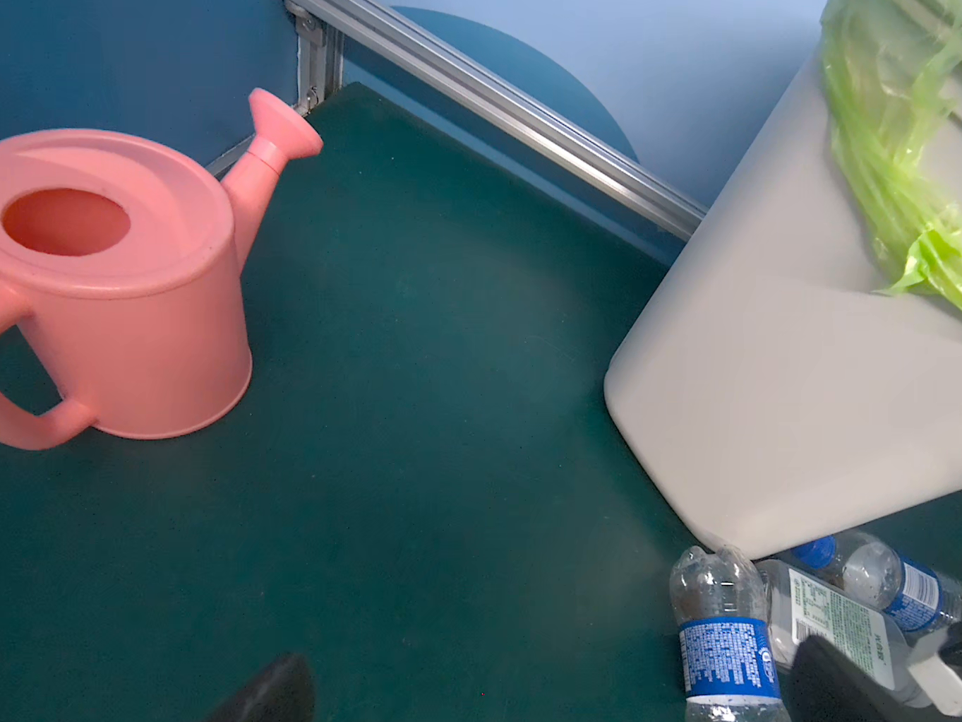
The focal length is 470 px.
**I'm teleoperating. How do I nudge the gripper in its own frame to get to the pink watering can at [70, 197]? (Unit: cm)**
Left by 20cm / up by 7cm / forward by 16cm.

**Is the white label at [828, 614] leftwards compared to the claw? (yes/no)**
No.

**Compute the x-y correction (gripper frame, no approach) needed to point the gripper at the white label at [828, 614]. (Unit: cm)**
Right by 22cm / down by 21cm.

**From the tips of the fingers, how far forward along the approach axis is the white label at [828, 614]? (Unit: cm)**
18cm.

